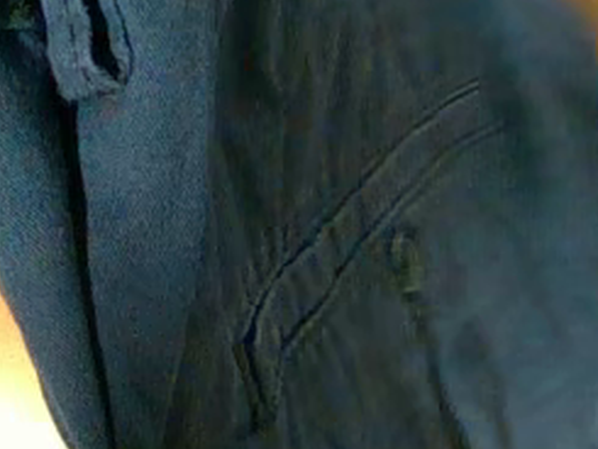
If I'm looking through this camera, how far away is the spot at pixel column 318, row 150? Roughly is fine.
around 10 inches

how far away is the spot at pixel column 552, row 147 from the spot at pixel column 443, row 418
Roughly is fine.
around 4 inches

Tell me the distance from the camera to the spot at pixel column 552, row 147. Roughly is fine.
around 11 inches

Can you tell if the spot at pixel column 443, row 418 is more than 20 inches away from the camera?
no

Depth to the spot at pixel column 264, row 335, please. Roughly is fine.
around 10 inches

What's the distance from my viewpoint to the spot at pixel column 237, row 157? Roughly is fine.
around 10 inches

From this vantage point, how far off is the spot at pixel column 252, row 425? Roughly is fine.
around 10 inches

